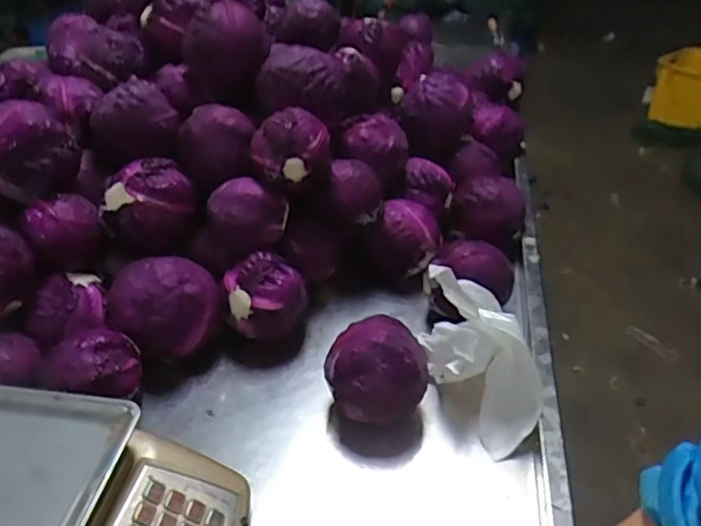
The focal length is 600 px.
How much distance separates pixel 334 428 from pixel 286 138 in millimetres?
337

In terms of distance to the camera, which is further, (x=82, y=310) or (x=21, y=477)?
(x=82, y=310)

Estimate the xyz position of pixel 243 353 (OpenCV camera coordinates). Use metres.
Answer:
(-0.131, 0.112, 0.726)

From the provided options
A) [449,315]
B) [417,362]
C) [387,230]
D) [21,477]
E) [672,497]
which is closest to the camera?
[672,497]

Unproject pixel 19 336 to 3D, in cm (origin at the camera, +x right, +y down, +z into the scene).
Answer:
(-36.4, 8.1, 63.5)

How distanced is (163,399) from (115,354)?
0.100m

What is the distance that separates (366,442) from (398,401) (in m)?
0.067

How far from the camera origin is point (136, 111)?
0.748 m

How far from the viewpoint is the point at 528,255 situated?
0.845 meters

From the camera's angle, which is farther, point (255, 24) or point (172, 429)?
point (255, 24)

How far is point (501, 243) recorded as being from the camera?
2.955 feet

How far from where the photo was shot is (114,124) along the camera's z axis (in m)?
0.747

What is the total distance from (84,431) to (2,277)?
8.59 inches

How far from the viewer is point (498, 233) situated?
892 mm

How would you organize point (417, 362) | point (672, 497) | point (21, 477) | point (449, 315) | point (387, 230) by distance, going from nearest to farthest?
point (672, 497) < point (21, 477) < point (417, 362) < point (449, 315) < point (387, 230)

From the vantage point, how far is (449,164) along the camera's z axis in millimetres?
996

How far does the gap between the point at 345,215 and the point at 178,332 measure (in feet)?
0.891

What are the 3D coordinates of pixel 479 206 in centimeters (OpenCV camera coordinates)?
(18.4, -8.1, 86.8)

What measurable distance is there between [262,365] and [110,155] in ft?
1.117

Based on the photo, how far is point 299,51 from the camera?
0.781m

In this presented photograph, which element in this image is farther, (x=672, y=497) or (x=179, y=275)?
(x=179, y=275)

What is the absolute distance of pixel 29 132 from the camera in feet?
2.198

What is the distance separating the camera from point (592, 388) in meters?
1.746
